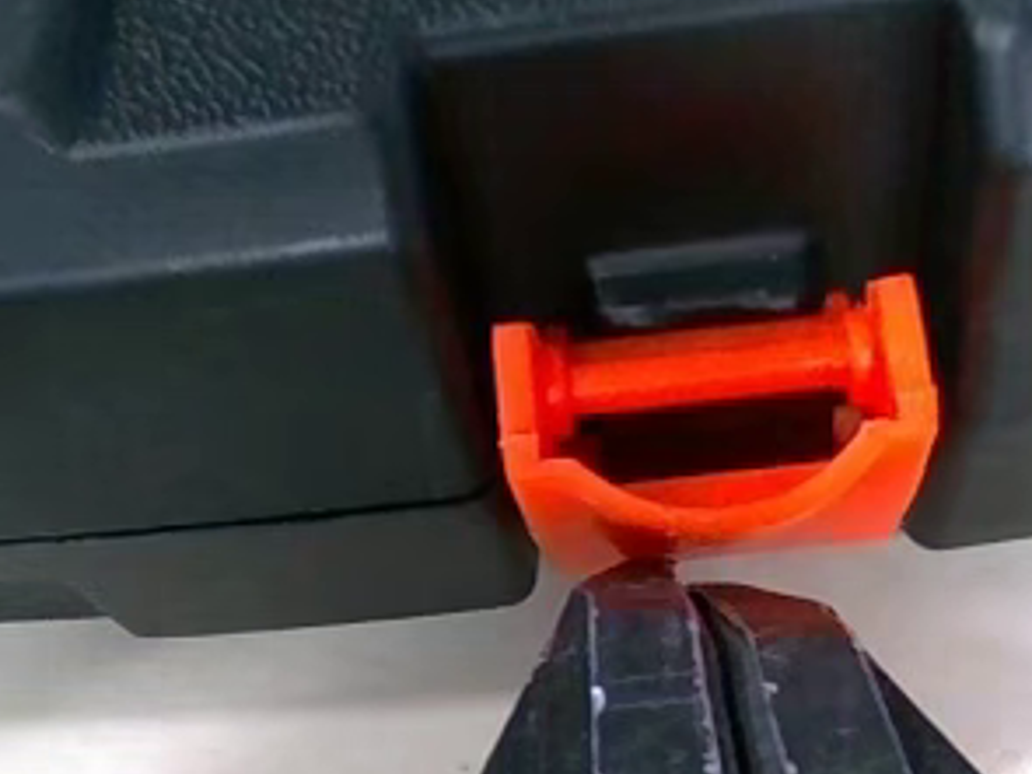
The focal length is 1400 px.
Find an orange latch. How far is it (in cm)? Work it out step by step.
Position in the image: (855, 355)
Opposite edges: (502, 453), (936, 401)
Apparent span = sqrt((936 - 502)^2 + (453 - 401)^2) = 437 px
Physical span ≈ 2.8 cm
Distance = focal length * physical span / apparent span = 1400 * 2.8 / 437 = 9.0 cm
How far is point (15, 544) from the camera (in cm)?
10.6
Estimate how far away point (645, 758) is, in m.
0.070
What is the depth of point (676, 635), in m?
0.080
